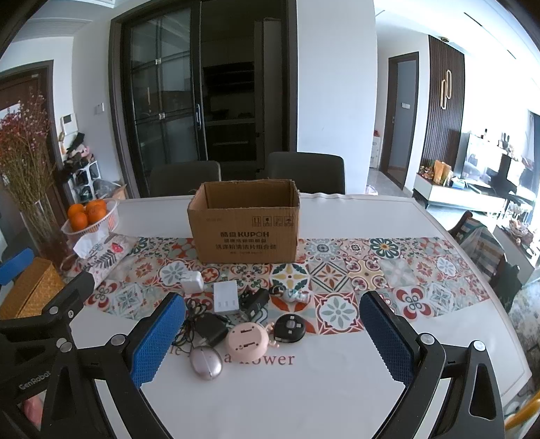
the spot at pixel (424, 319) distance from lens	33 cm
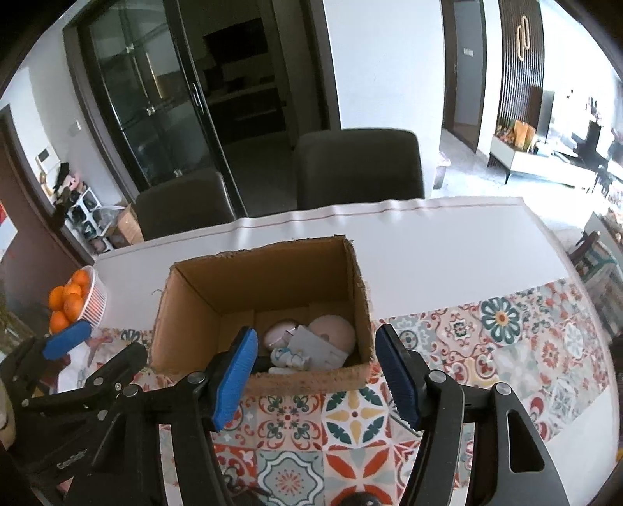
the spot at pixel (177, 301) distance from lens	28 cm
